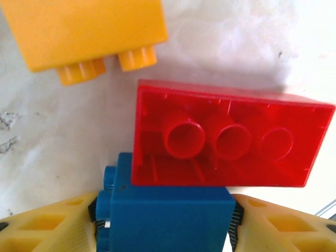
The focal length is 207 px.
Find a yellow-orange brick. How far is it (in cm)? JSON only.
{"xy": [84, 31], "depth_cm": 4.4}
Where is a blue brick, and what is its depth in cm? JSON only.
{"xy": [168, 201], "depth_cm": 6.1}
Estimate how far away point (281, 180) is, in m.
0.074
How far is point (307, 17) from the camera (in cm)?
7.9
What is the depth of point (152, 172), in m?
0.068
